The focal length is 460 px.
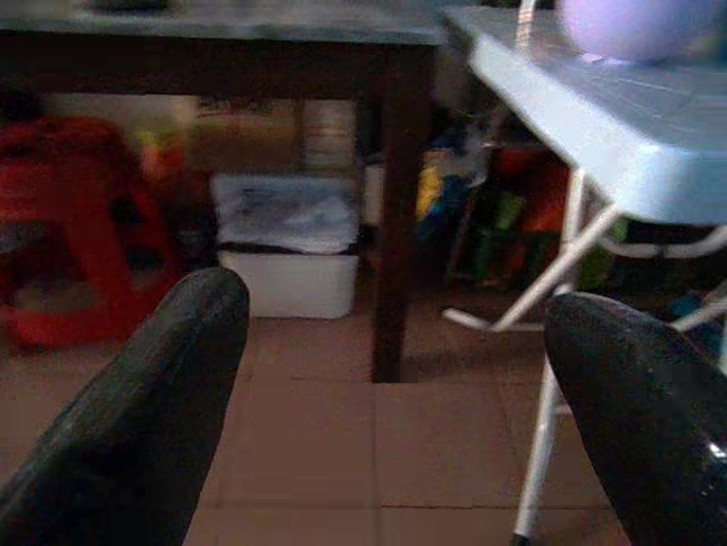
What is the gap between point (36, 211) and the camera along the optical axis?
33.20 inches

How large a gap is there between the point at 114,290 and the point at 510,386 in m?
0.847

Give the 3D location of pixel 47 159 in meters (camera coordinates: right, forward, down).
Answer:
(-0.584, 0.834, -0.202)

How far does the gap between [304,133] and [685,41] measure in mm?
853

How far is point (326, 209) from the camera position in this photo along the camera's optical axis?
1.068 meters

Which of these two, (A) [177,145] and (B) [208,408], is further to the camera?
(A) [177,145]

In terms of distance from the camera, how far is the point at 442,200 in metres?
1.000

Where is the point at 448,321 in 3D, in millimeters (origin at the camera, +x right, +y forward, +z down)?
(202, 1149, 126)

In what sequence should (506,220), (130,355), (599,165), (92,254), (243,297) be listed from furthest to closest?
(506,220), (92,254), (599,165), (243,297), (130,355)

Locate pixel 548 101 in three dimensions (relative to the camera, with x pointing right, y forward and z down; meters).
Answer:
(0.150, 0.380, -0.140)

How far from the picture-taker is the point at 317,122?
3.652ft

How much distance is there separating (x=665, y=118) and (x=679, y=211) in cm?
6.8

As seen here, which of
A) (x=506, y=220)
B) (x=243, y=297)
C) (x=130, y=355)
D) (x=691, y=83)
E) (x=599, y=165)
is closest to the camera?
(x=130, y=355)

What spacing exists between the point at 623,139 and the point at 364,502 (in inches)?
28.55

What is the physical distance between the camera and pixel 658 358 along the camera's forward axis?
2.75 inches

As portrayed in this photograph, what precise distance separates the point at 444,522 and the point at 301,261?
1.906 feet

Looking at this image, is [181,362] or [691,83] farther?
[691,83]

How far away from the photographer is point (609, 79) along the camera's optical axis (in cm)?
37.9

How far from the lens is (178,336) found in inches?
2.80

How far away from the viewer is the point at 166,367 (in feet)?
0.214

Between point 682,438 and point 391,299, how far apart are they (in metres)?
0.790

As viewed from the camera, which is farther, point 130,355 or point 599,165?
point 599,165

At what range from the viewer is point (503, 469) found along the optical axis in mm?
840
